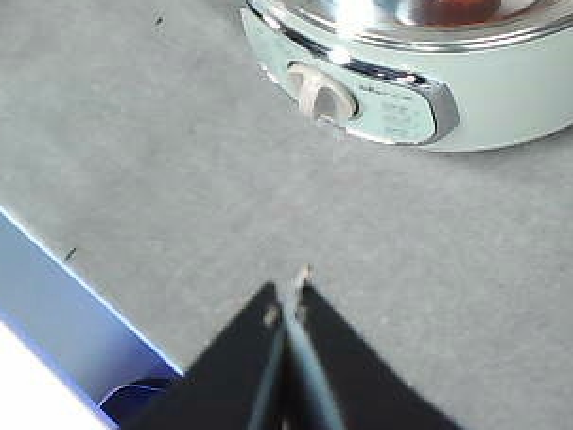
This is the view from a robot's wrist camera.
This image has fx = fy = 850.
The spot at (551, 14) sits thirty-four centimetres from the camera.
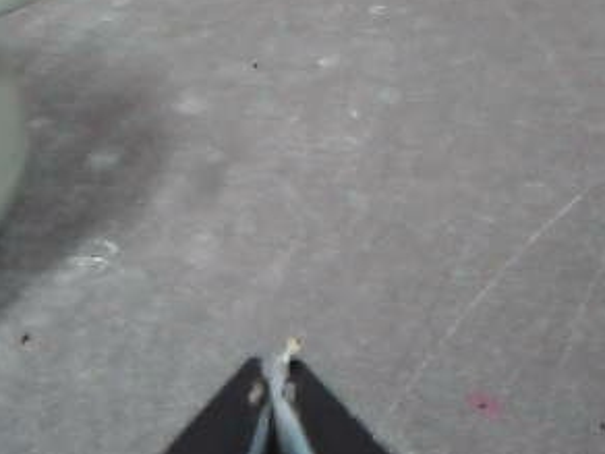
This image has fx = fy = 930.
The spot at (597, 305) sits thirty-four centimetres from the camera.
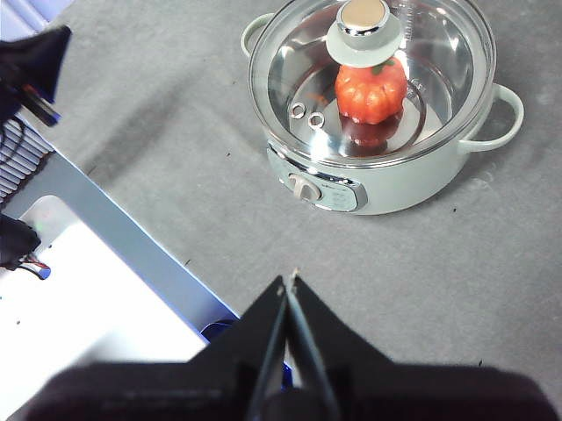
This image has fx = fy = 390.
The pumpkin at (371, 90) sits forty-two centimetres from the camera.
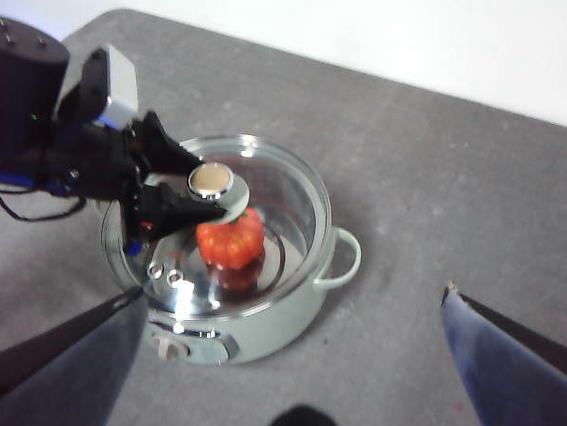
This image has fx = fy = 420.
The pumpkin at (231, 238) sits forty-seven centimetres from the camera.
